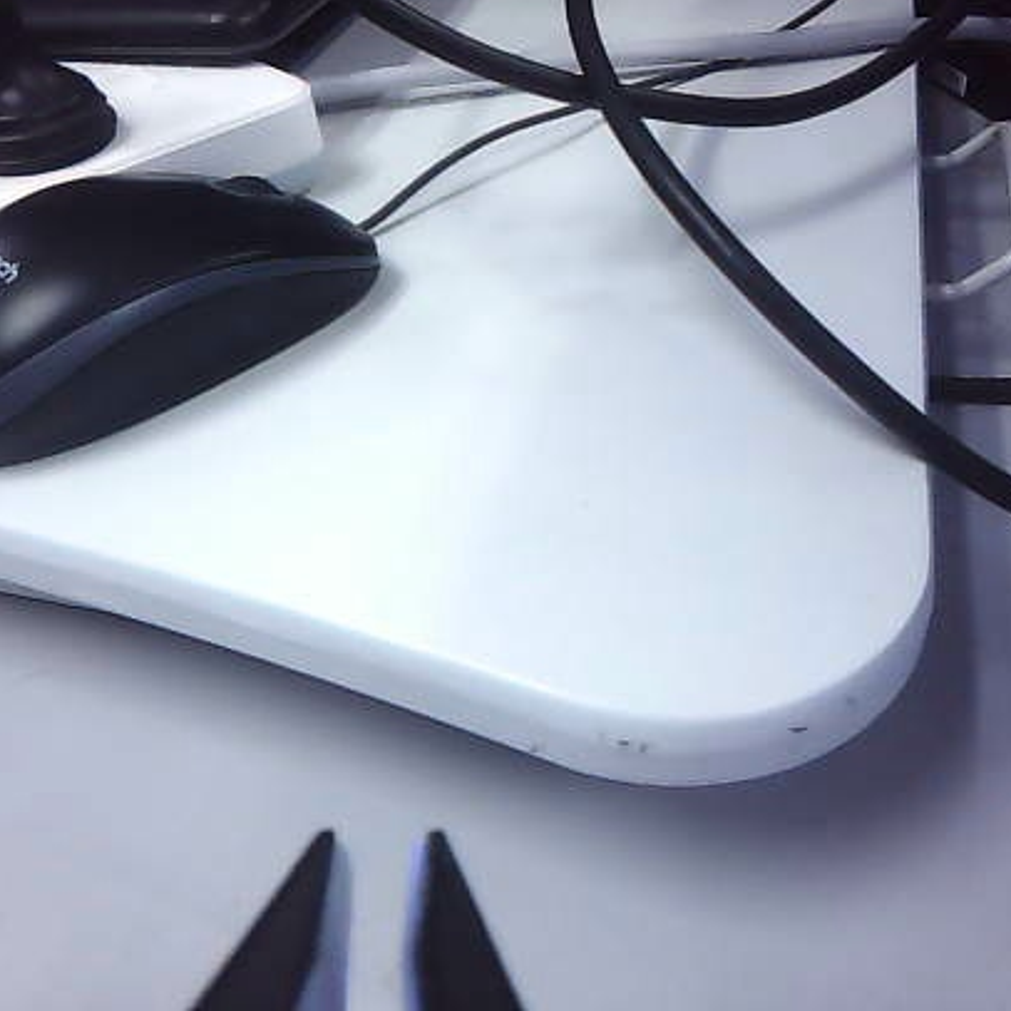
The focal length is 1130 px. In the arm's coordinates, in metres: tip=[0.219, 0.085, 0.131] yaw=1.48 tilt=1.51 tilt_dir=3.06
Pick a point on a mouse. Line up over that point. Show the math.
Mouse: at (122, 316)
Spot straight below the gripper: below the image
Error right in the image ≈ -0.069 m
Error up in the image ≈ 0.138 m
Image right, in the arm's axes = (cos(yaw), sin(yaw)) = (cos(1.48), sin(1.48)) = (0.091, 0.996)
Image up, in the arm's axes = (-sin(yaw), cos(yaw)) = (-0.996, 0.091)
Move = error right × image right + error up × image up = -0.069 × (0.091, 0.996) + 0.138 × (-0.996, 0.091) = (-0.144, -0.056) m
Goal = tip + move = (0.219, 0.085) + (-0.144, -0.056) = (0.075, 0.029) m
Length of the move = √((-0.144)² + (-0.056)²) = 0.155 m
Already lined up (within 0.02 m)? 0.155 ≥ 0.02, so no
